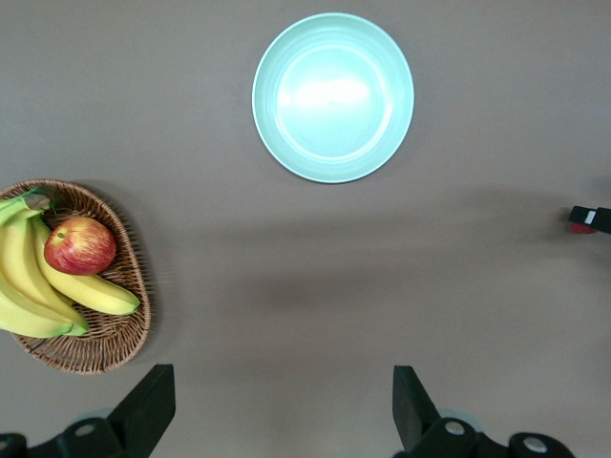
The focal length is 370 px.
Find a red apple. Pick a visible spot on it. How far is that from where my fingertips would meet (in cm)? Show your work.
Where the fingertips would meet: at (285, 373), depth ≈ 16.4 cm
Red apple: at (81, 245), depth ≈ 44.3 cm
Forward = object depth - fingertip depth = 44.3 - 16.4 = 27.9 cm
Right of the fingertips ≈ -26.3 cm
Down from the fingertips ≈ -4.7 cm
Total distance = √(forward² + right² + down²) = √(27.9² + (-26.3)² + (-4.7)²) = 38.6 cm
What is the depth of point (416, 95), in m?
0.470
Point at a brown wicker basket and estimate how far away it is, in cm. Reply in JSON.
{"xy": [113, 339], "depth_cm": 53.7}
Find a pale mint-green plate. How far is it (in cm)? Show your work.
Position in the image: (334, 85)
Edges: (252, 98), (413, 98)
Apparent span = 413 - 252 = 161 px
Real span ≈ 19.7 cm
Depth = focal length × real span / apparent span = 370 × 19.7 / 161 = 45.3 cm
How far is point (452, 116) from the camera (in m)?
0.476
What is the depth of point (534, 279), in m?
0.524
